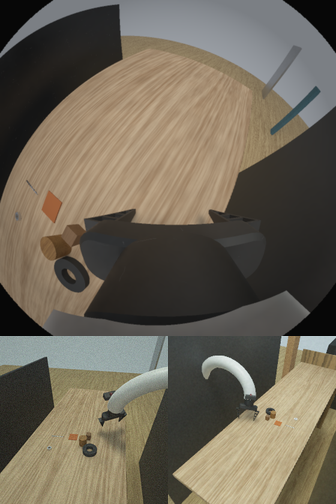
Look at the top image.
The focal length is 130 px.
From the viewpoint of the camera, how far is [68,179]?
182 mm

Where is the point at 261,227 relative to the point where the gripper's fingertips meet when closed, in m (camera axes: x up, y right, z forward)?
(-0.187, 0.382, 0.226)

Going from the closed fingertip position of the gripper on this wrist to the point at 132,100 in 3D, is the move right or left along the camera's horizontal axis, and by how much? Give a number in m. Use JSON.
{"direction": "left", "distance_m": 0.087}

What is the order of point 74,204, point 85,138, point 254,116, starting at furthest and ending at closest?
point 254,116 > point 85,138 > point 74,204

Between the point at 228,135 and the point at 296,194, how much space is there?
37.4 centimetres

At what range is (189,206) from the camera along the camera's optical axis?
194 millimetres

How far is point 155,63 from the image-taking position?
33.8 cm

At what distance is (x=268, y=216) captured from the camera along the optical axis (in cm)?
37.9

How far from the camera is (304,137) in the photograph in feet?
1.03

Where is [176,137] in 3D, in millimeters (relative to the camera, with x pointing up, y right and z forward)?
(57, 16, 234)

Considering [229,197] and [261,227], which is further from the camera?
[261,227]

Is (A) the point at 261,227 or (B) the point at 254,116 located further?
(B) the point at 254,116

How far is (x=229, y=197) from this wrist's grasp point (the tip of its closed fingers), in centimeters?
11.5

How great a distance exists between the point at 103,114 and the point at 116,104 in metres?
0.04

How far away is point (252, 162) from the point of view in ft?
4.29

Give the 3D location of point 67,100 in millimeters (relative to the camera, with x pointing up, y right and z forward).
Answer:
(196, -294, 246)

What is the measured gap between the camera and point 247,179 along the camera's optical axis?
717 millimetres

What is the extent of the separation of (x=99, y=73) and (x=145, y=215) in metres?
0.45

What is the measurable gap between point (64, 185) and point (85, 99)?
0.23 meters

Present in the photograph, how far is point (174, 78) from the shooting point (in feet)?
1.01

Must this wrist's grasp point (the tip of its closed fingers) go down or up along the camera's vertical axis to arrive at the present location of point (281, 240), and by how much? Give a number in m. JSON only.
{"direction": "down", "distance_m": 0.185}

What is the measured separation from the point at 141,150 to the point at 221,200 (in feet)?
0.54

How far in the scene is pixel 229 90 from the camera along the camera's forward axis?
324mm

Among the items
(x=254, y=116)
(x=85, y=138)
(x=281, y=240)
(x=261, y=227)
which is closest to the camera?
(x=85, y=138)

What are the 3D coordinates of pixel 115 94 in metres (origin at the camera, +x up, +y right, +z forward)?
(0.184, -0.132, 0.261)

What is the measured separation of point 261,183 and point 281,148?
224 millimetres
